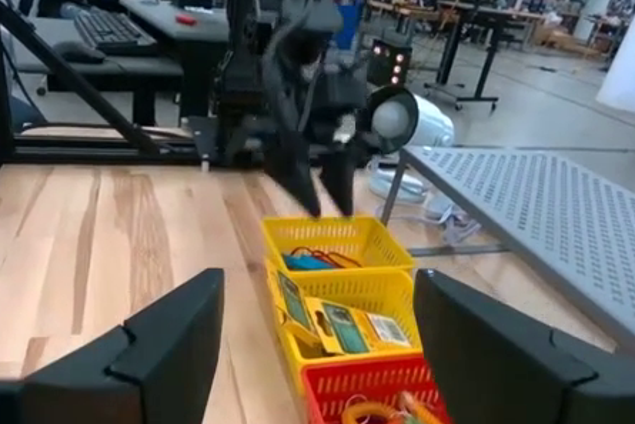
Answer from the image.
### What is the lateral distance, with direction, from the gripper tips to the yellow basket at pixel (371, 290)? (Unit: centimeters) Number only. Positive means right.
9.1

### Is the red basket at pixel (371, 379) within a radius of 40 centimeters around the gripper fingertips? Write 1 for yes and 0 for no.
1

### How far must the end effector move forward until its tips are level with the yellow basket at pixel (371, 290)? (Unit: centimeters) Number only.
33.2

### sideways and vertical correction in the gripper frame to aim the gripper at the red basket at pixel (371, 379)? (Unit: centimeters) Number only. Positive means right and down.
6.8, 20.7

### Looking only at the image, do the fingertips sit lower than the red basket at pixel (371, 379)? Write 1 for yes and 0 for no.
0

